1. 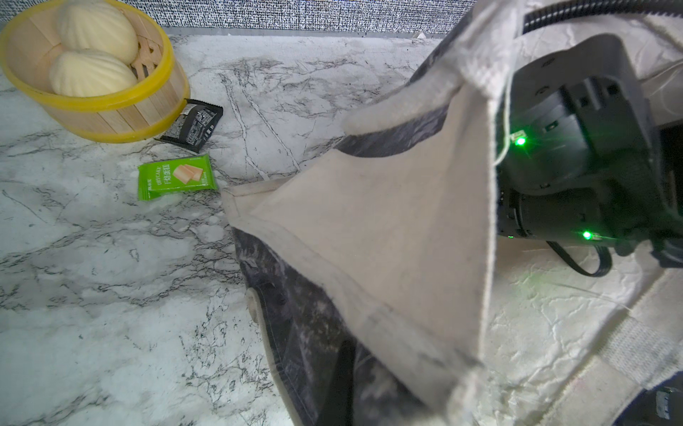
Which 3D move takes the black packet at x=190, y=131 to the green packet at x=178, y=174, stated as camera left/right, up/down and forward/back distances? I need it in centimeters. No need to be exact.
0 centimetres to the left; 6 centimetres down; 1 centimetre back
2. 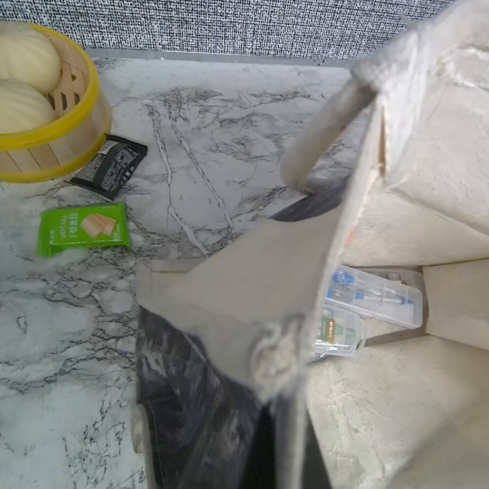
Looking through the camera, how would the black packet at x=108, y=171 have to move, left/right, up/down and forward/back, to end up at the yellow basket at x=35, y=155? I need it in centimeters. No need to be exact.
6 centimetres to the left; 1 centimetre up; 3 centimetres back
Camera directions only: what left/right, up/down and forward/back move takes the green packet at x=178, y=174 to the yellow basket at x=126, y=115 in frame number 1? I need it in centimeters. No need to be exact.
5 centimetres to the left; 6 centimetres up; 1 centimetre back
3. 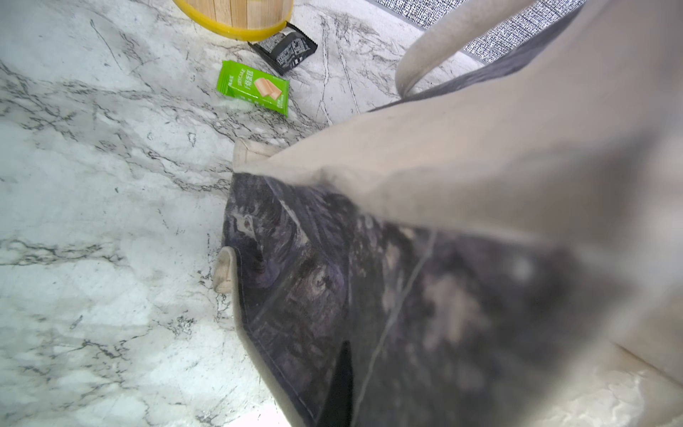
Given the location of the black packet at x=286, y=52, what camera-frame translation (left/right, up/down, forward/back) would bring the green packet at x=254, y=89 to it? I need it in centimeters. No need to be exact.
3 centimetres to the right; 6 centimetres up; 2 centimetres forward
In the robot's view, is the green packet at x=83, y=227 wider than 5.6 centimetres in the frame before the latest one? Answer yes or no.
No
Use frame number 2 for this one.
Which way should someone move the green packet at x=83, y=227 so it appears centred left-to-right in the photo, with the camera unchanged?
Right
